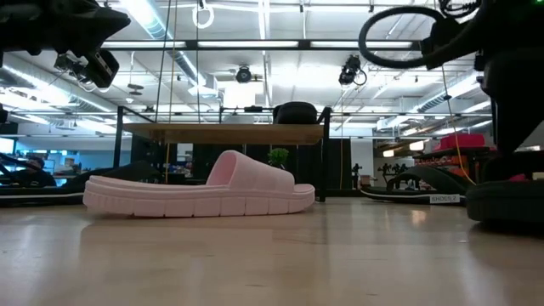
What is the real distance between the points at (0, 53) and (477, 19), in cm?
58.9
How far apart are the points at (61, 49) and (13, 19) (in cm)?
5.8
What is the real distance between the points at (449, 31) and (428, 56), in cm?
3.3
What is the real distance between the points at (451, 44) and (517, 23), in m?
0.05
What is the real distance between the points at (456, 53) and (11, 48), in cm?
54.3
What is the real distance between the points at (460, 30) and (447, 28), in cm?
1.0
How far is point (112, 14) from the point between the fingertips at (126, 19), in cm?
1.6
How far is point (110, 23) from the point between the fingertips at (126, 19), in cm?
2.0
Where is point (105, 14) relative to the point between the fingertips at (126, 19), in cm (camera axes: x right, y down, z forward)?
-2.0, 0.0, -1.0
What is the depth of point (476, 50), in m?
0.25
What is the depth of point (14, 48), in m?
0.38
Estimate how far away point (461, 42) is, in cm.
24.2
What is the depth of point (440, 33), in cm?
24.7
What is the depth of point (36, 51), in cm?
37.9
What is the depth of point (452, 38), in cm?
24.4
